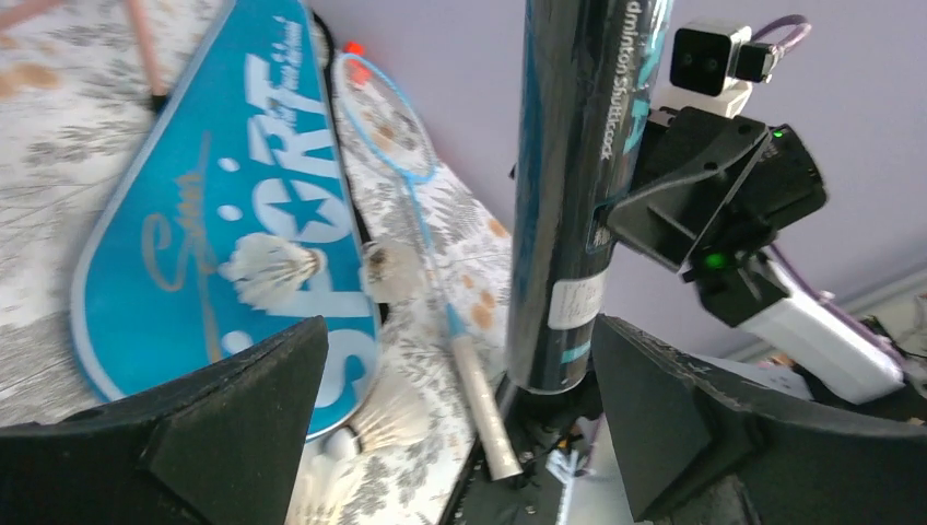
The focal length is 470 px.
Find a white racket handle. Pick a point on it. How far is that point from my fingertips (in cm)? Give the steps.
Where the fingertips would meet: at (458, 327), depth ≈ 14.9 cm
White racket handle: at (491, 427), depth ≈ 50.0 cm
Forward = object depth - fingertip depth = 50.0 - 14.9 = 35.1 cm
Right of the fingertips ≈ 2.9 cm
Down from the fingertips ≈ 15.1 cm
Total distance = √(forward² + right² + down²) = √(35.1² + 2.9² + 15.1²) = 38.3 cm
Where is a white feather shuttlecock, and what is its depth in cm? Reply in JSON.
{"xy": [387, 423], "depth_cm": 39.7}
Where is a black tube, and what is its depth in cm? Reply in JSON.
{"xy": [594, 38], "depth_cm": 19.5}
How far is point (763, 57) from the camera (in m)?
0.291
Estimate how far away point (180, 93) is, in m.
0.467
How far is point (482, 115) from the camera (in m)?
0.783
